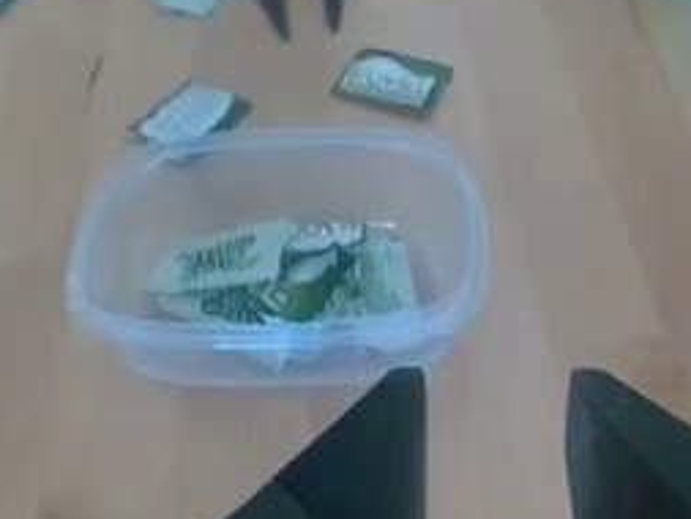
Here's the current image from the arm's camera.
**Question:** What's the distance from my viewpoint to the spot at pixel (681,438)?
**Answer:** approx. 8.1 centimeters

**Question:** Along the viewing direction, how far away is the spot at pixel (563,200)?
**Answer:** approx. 38.4 centimeters

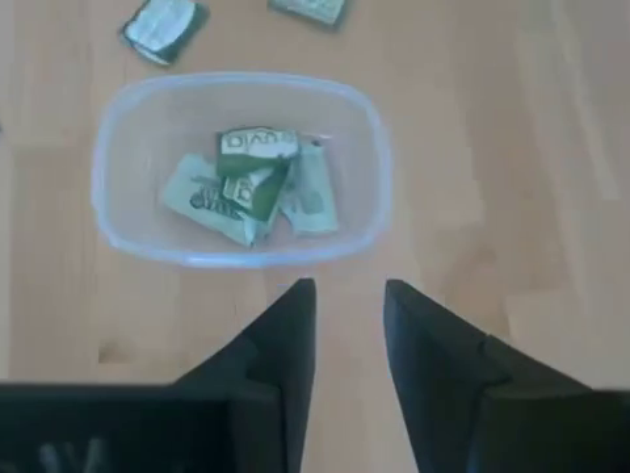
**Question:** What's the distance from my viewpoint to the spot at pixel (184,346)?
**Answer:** approx. 23.2 centimeters

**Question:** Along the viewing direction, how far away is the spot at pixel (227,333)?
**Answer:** approx. 23.6 centimeters

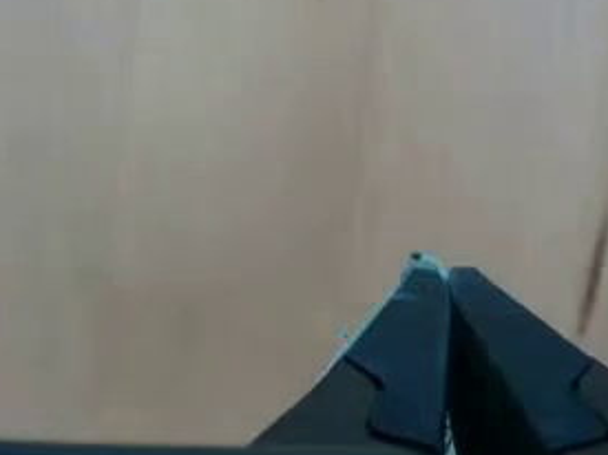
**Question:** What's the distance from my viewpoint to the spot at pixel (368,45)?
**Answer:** approx. 14.1 centimeters

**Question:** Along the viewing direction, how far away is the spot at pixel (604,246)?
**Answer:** approx. 14.3 centimeters

